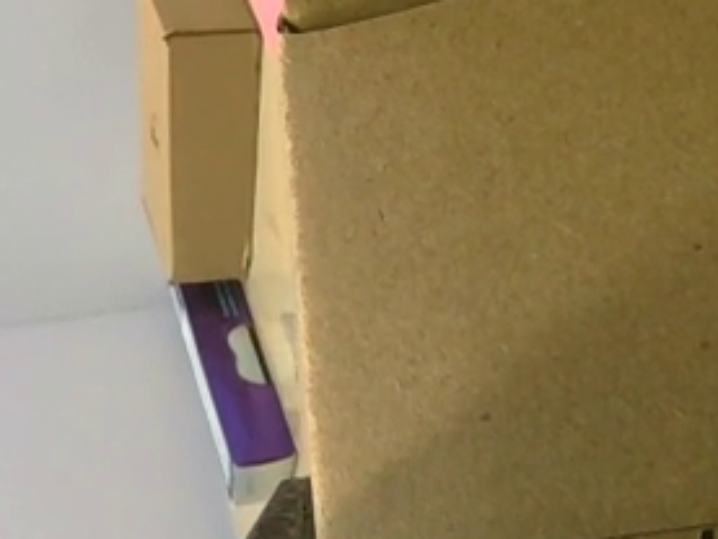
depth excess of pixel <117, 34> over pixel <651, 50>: 616 mm
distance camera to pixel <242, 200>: 628 mm
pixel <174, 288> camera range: 700 mm
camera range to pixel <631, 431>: 85 mm
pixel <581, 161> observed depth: 94 mm
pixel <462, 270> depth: 93 mm
